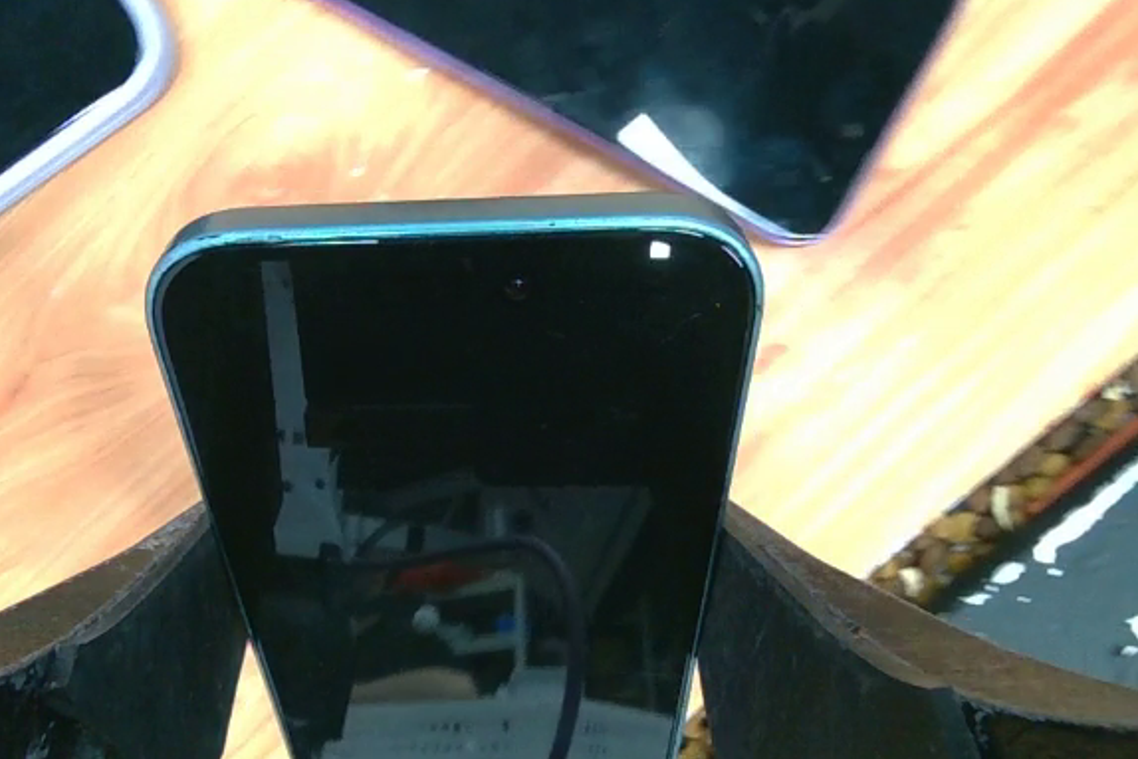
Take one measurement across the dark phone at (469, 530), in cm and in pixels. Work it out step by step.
Physical size: about 6.9 cm
Edges: (218, 540), (721, 520)
Apparent size = sqrt((721 - 218)^2 + (540 - 520)^2) = 503 px
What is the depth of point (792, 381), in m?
0.202
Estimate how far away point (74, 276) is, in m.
0.196
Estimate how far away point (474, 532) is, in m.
0.115
